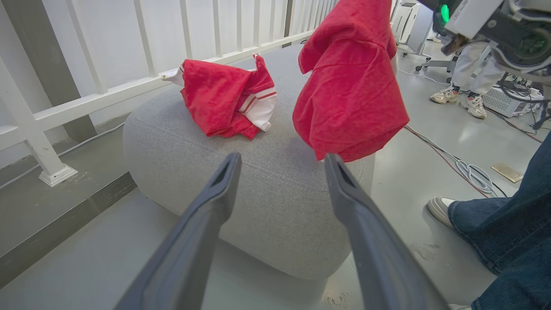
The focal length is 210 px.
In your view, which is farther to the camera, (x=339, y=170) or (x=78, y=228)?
(x=78, y=228)

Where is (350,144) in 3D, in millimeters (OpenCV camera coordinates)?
(89, -4, 246)

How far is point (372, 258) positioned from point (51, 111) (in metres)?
0.802

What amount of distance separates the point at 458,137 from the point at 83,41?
5.787 feet

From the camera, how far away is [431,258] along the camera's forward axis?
23.15 inches

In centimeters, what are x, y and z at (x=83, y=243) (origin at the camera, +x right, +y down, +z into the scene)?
(-49.9, 25.1, 52.0)

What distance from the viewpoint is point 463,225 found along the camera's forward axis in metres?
0.618

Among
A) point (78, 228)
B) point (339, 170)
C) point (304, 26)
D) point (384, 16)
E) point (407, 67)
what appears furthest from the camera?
point (407, 67)

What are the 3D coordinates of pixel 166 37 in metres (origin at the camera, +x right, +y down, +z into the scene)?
(-0.455, -0.465, 0.866)

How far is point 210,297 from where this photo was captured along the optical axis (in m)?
0.459

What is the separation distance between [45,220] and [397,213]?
3.326 feet

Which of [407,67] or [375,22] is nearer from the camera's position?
[375,22]

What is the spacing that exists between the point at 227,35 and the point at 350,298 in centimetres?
126.6

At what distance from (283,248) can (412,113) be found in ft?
4.736

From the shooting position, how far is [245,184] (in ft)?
1.197

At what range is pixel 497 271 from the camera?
1.783 feet

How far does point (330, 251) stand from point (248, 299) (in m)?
0.254

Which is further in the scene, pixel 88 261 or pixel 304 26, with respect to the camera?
pixel 304 26

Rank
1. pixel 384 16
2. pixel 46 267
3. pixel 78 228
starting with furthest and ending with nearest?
pixel 78 228 > pixel 46 267 > pixel 384 16

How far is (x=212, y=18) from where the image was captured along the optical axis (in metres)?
1.039

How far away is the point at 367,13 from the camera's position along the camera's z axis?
21.9 centimetres

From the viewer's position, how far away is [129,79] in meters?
0.950

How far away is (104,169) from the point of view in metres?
0.643
